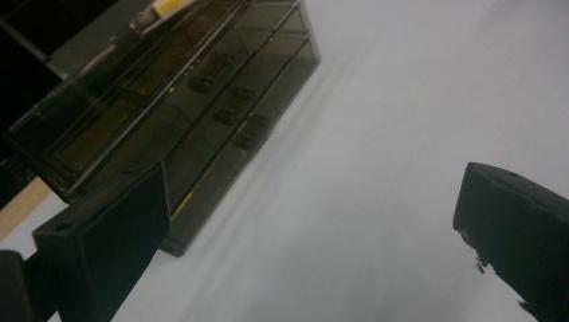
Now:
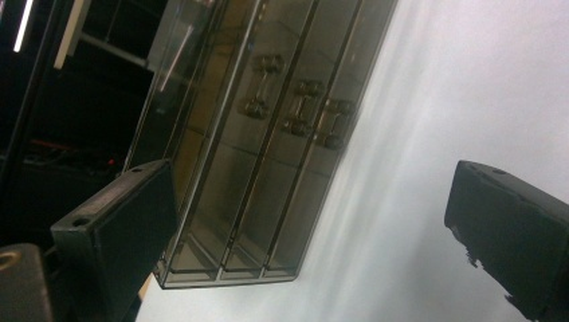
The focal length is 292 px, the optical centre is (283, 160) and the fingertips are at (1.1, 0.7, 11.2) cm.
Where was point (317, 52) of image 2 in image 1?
[255, 73]
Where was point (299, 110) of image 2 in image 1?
[232, 107]
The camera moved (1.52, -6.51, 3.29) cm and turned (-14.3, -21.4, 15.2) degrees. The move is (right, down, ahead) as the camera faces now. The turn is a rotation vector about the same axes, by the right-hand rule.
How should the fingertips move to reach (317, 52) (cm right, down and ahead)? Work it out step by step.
Match in image 1: (255, 73)
Lens distortion: small
Without the rotation = (255, 73) rotated by (14.3, 21.4, -15.2) degrees = (332, -21)
Disparity in y = -21 - 52 = -73 px
Pixels from centre = -21 - 160 = -181 px
Depth = (focal length × move down - pixels from centre × move ahead) / disparity = (292 × (-6.51) - (-181) × 3.29) / (-73) = (-1900.92 - (-595.49)) / (-73) = -1305.43 / (-73) = 17.9 cm
Right of the camera = (x - centre x) × depth / focal length = (317 - 283) × 17.9 / 292 = 2.1 cm
Down from the camera = (y - centre y) × depth / focal length = (52 - 160) × 17.9 / 292 = -6.6 cm
From the fingertips = (right, down, depth) - fingertips = (2.1, -6.6, 17.9) - (1.1, 0.7, 11.2) = (1.0, -7.3, 6.7) cm
If I closed now, would that point be between the fingertips? no
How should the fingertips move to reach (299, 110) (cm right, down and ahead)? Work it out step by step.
Match in image 1: (232, 107)
Lens distortion: small
Without the rotation = (232, 107) rotated by (14.3, 21.4, -15.2) degrees = (318, 29)
Disparity in y = 29 - 110 = -81 px
Pixels from centre = 29 - 160 = -131 px
Depth = (focal length × move down - pixels from centre × move ahead) / disparity = (292 × (-6.51) - (-131) × 3.29) / (-81) = (-1900.92 - (-430.99)) / (-81) = -1469.93 / (-81) = 18.1 cm
Right of the camera = (x - centre x) × depth / focal length = (299 - 283) × 18.1 / 292 = 1.0 cm
Down from the camera = (y - centre y) × depth / focal length = (110 - 160) × 18.1 / 292 = -3.1 cm
From the fingertips = (right, down, depth) - fingertips = (1.0, -3.1, 18.1) - (1.1, 0.7, 11.2) = (-0.1, -3.8, 6.9) cm
If I closed now, would that point be between the fingertips? no
